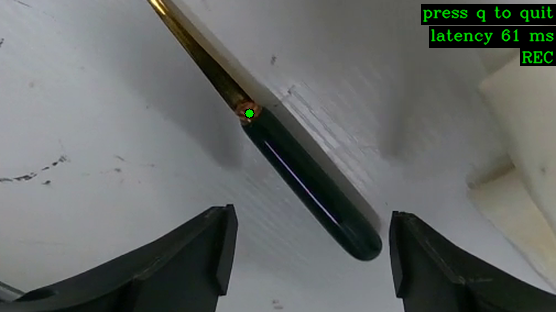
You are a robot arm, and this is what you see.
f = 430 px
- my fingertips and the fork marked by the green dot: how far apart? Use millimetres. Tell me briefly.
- 42 mm.
